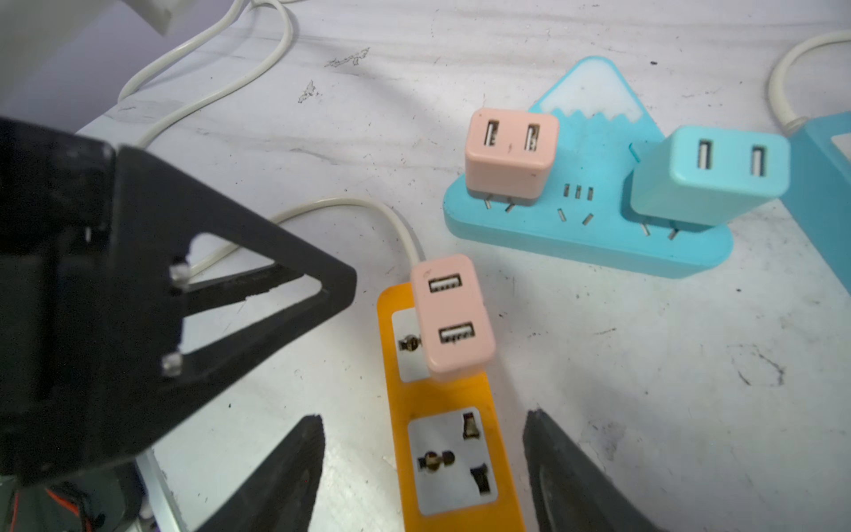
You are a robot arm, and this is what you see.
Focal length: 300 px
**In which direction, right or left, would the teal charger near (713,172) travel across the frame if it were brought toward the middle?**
Left.

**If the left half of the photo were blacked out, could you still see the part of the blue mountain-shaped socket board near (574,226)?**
Yes.

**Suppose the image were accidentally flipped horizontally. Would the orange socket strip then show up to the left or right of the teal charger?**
Right.

